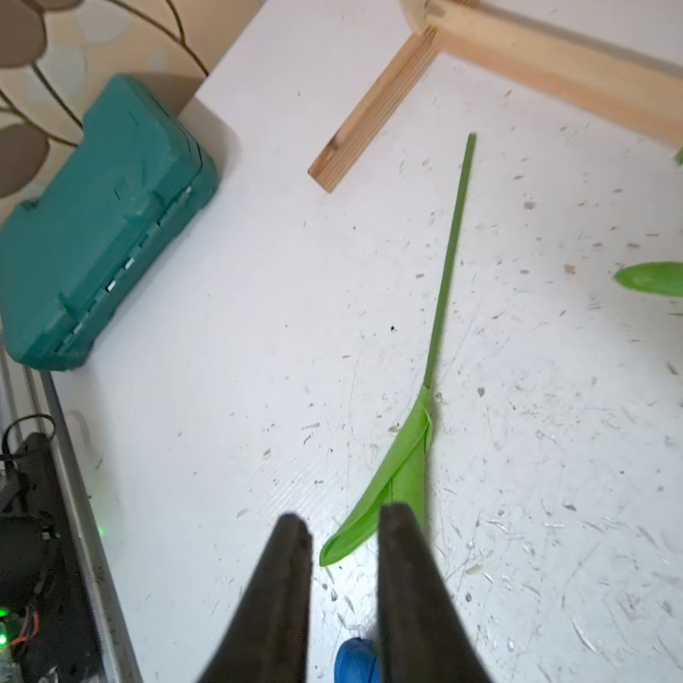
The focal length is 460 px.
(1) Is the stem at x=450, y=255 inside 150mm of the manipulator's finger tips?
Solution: no
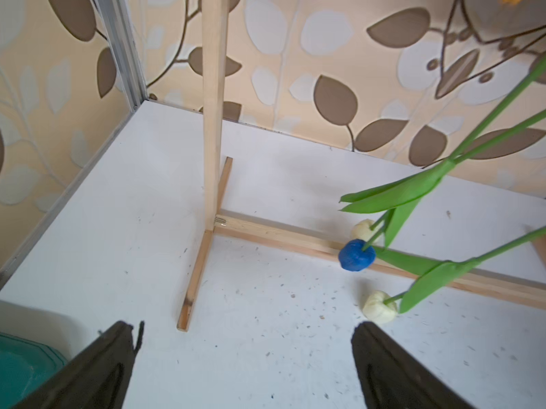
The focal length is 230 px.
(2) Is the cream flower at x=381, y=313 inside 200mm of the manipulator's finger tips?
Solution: no
